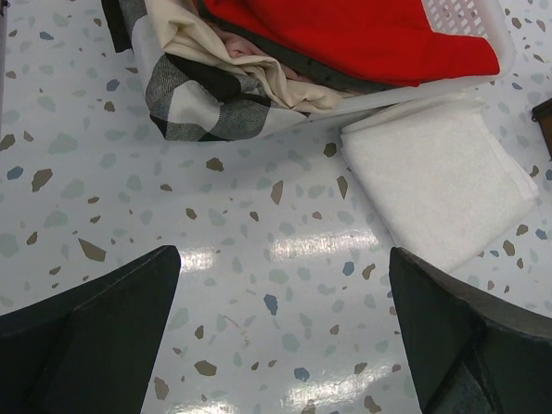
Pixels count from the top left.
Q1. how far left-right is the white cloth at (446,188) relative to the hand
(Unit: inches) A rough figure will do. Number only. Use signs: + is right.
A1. +7

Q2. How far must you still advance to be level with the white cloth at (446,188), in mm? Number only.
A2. 185

